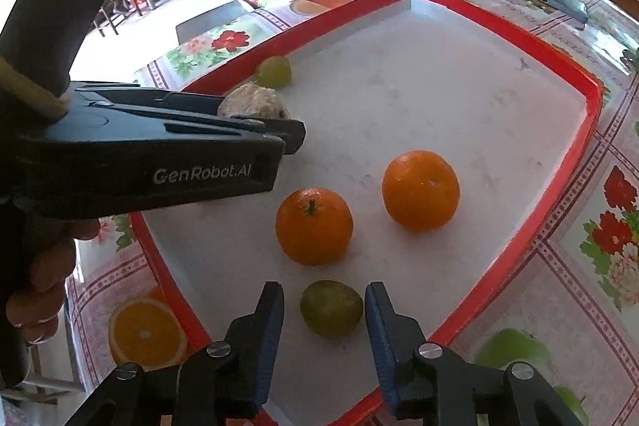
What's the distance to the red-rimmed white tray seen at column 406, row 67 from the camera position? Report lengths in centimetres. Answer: approximately 20.6 centimetres
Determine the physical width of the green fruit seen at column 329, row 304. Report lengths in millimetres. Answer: approximately 25 millimetres
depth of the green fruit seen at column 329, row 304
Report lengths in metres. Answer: approximately 0.117 metres
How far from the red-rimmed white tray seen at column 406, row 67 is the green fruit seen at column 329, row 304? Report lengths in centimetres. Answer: approximately 17.6 centimetres
